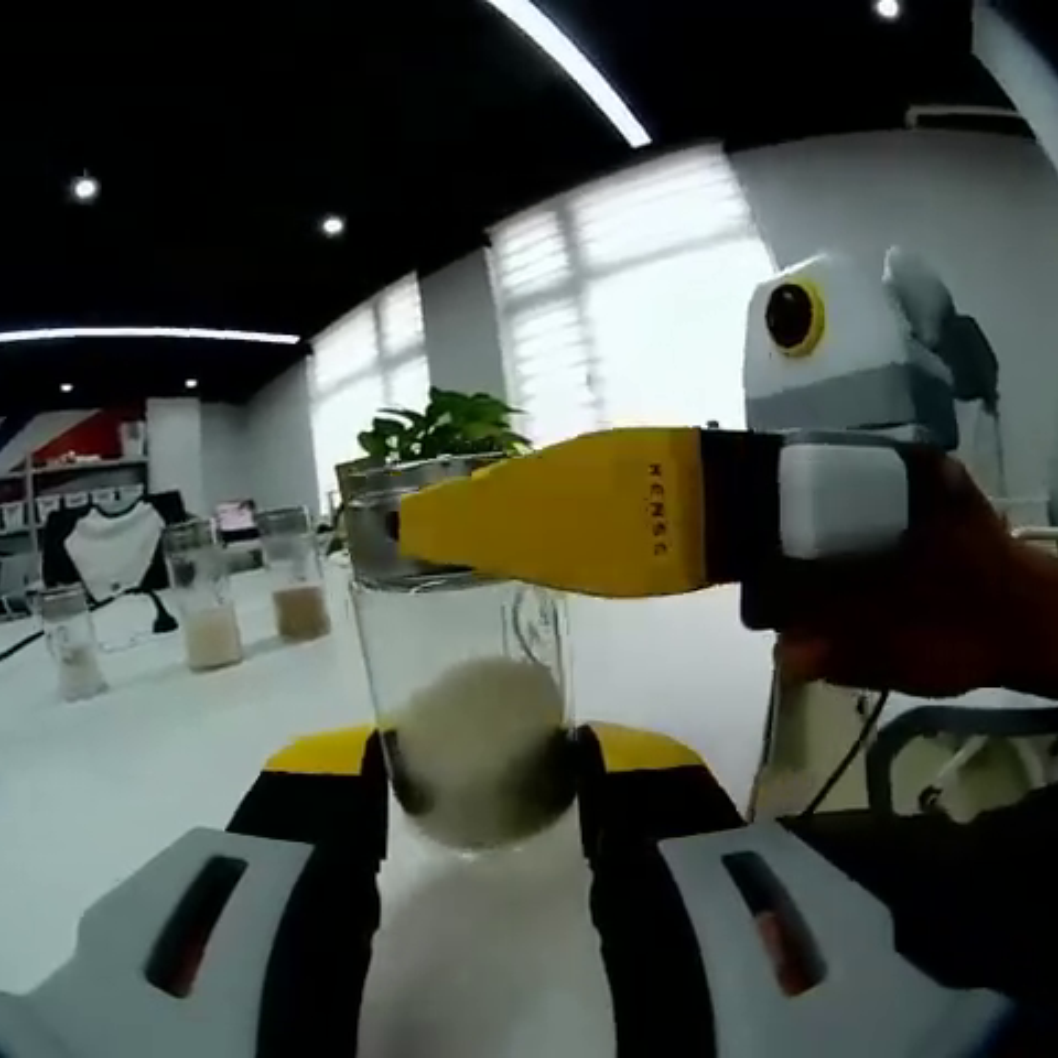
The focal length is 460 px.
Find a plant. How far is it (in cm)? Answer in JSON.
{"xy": [459, 424], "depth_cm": 96.2}
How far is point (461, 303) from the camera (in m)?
2.86
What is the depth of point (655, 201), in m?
1.99
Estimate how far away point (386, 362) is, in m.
3.44
